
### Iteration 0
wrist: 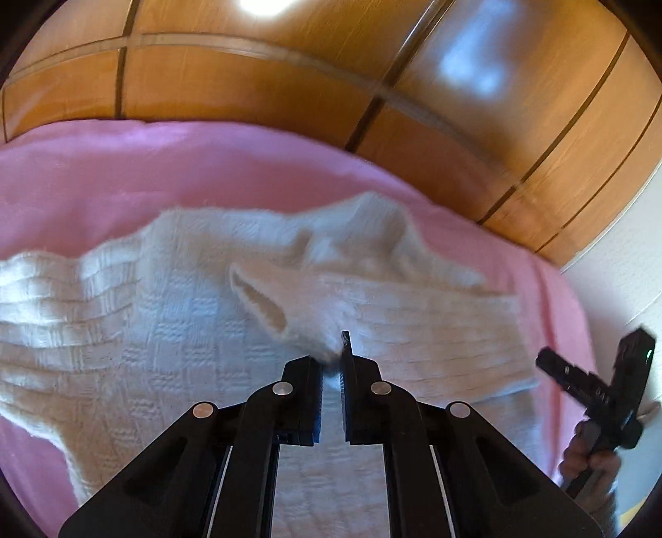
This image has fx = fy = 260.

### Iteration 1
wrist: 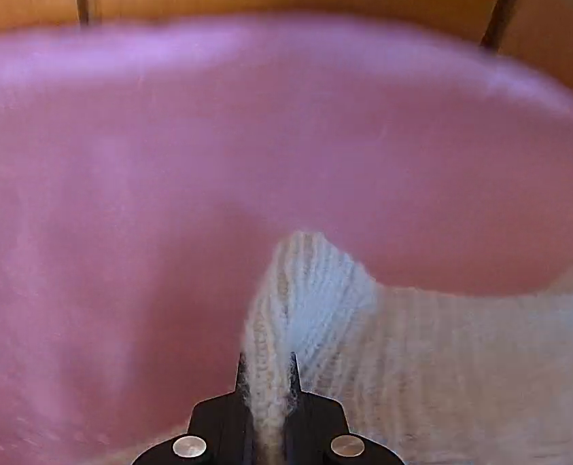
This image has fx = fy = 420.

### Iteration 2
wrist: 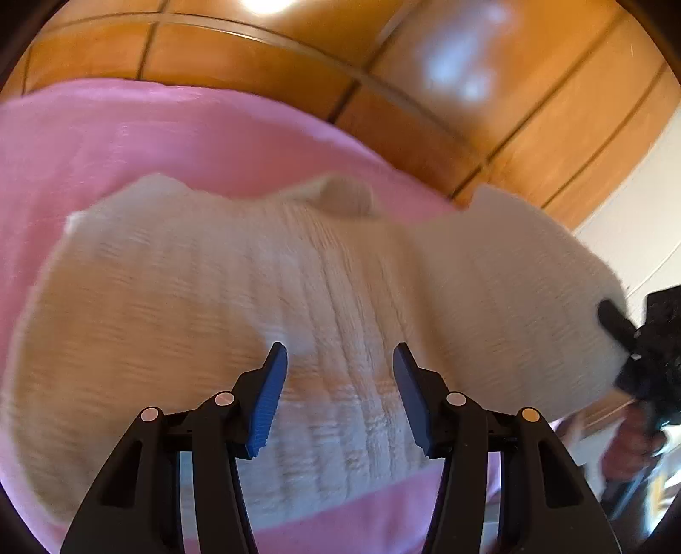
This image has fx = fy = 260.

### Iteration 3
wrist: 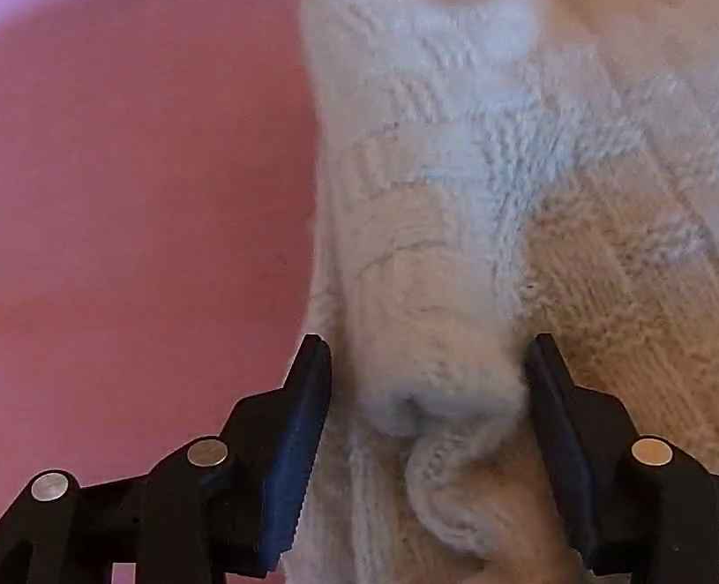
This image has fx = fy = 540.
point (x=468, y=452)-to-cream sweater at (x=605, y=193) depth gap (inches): 1.2
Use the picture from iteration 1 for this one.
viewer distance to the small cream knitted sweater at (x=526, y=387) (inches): 5.4
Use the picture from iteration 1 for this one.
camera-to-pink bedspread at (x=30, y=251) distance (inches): 6.8
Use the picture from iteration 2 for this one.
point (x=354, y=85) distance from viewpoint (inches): 15.7
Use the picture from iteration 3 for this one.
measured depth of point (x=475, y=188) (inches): 4.9
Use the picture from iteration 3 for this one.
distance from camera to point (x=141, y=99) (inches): 10.4
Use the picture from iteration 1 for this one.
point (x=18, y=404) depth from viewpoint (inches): 5.0
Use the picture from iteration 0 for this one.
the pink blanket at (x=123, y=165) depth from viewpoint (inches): 8.2
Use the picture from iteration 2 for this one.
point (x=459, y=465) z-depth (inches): 2.0
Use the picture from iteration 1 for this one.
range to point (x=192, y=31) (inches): 12.6
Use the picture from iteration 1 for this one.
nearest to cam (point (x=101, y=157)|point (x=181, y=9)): point (x=101, y=157)
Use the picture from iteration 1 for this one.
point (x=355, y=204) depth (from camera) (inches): 8.7
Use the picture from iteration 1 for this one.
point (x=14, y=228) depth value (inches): 7.1
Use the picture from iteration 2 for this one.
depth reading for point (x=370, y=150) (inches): 20.2
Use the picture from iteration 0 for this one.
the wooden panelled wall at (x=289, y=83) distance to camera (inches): 11.6
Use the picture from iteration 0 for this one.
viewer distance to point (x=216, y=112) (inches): 12.2
